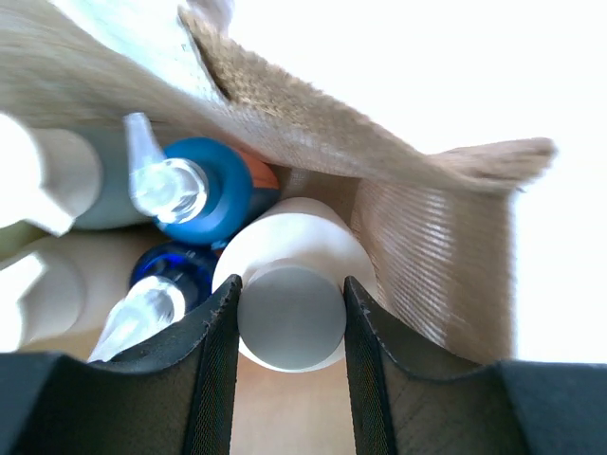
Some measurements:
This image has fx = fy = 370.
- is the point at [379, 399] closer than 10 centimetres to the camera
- Yes
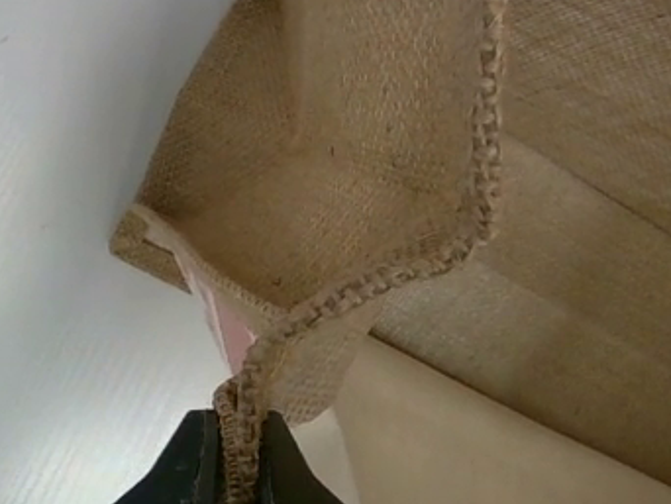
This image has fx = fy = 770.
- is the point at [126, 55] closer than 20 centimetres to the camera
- No
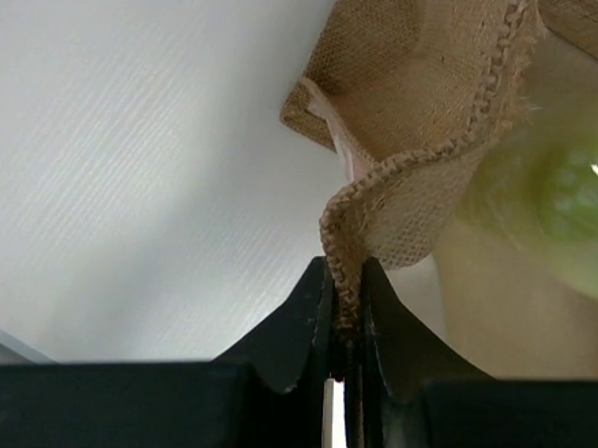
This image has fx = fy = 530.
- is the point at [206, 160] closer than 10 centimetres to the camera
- No
